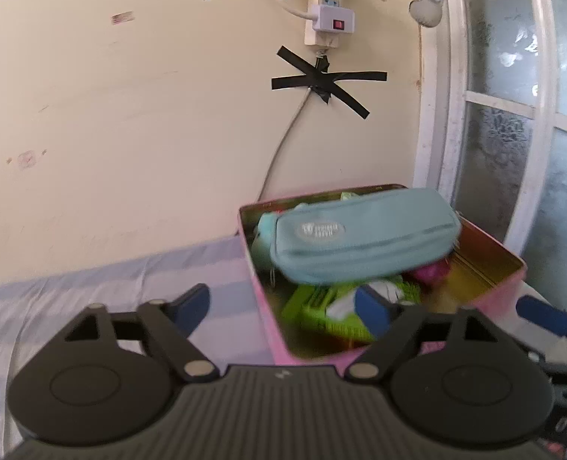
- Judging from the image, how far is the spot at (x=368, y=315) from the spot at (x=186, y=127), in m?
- My estimate is 0.363 m.
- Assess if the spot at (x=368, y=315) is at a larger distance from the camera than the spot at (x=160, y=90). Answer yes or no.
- No.
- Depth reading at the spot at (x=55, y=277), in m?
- 0.370 m.
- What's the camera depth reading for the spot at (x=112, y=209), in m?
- 0.381 m or so.
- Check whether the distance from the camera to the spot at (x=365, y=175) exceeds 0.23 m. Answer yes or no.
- Yes.
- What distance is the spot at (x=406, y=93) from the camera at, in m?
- Its depth is about 0.477 m.
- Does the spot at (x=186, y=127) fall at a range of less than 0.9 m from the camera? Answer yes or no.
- Yes.
